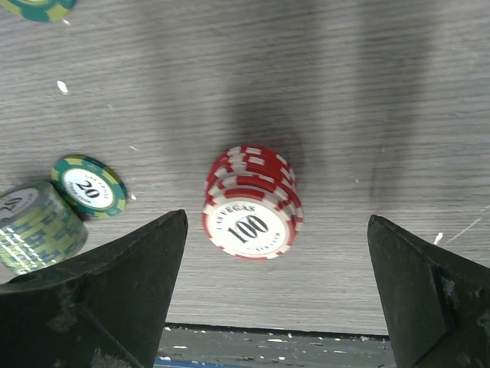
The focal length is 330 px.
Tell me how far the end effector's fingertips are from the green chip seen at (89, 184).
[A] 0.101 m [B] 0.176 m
A
